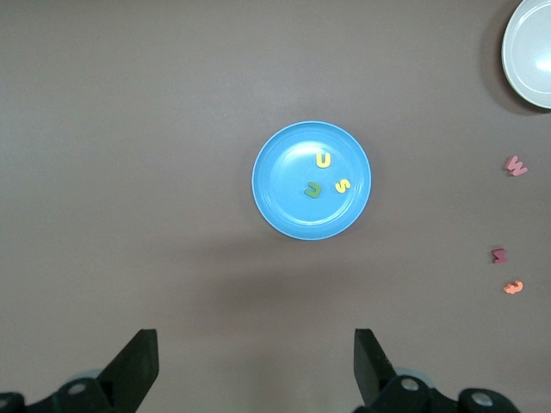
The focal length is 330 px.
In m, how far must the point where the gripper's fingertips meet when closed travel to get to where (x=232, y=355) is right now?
0.51

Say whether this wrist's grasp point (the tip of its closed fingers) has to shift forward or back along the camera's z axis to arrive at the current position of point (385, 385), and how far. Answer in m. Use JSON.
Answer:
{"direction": "back", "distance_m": 0.053}

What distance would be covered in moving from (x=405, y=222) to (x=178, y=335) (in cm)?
46.3

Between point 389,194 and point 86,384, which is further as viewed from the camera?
point 389,194

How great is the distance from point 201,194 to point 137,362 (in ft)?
1.53

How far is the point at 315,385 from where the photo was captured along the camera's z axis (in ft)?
2.09

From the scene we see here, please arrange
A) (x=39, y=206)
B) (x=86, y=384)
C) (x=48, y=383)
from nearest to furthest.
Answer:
(x=86, y=384)
(x=39, y=206)
(x=48, y=383)

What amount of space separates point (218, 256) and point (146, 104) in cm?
28.7

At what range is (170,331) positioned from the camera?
61.8 centimetres

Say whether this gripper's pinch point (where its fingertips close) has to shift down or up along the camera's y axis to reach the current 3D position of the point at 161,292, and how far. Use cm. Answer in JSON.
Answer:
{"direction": "down", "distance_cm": 8.9}

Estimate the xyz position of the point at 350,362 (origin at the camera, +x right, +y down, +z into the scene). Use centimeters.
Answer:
(13.8, 28.9, 62.9)

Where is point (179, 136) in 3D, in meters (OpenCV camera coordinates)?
(-0.167, -0.125, 0.565)

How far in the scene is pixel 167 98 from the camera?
21.85 inches

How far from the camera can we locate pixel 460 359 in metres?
0.63

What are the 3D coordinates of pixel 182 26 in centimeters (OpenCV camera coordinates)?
(-15.6, -29.9, 53.8)

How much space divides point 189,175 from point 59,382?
47.4 cm

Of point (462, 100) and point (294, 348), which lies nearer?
point (462, 100)

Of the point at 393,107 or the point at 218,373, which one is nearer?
the point at 393,107

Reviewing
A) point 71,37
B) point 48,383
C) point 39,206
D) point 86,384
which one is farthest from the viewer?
point 48,383

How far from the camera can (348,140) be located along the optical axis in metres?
0.55

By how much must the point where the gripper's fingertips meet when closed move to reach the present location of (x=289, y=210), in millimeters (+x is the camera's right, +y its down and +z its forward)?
(30, -62, 412)

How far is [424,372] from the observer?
63.4cm

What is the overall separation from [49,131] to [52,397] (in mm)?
595

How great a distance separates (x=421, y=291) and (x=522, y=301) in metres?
0.19

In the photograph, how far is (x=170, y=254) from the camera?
0.60 metres

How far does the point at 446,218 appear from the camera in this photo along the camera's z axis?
0.59 metres

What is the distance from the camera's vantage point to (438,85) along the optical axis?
0.56m
